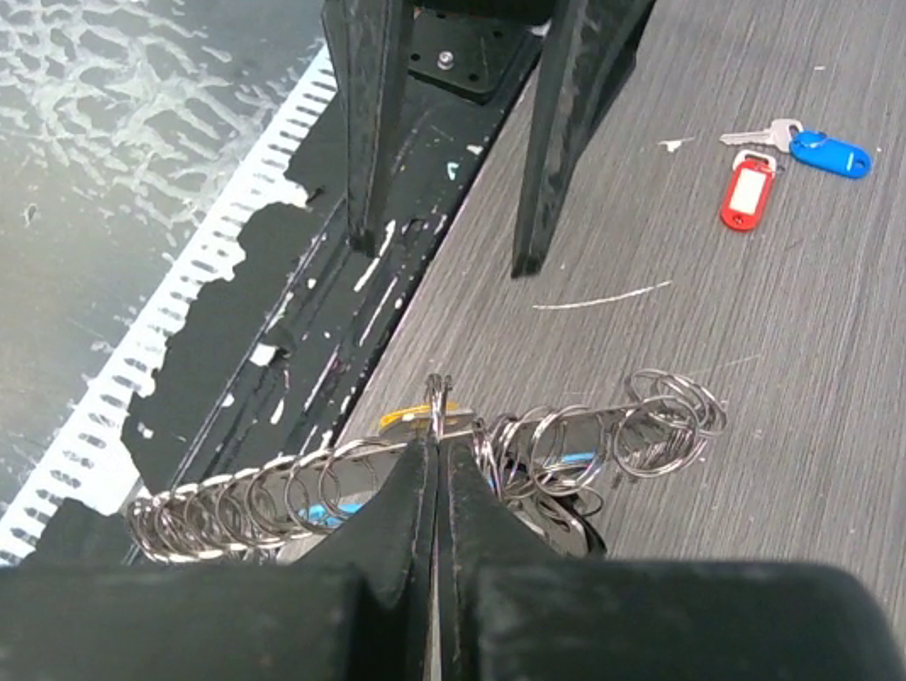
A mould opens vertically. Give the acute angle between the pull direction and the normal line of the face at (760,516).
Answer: 0°
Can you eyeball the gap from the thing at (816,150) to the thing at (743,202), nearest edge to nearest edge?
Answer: 1.4cm
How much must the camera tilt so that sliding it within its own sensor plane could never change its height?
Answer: 24°
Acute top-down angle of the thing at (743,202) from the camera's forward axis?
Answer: 22°
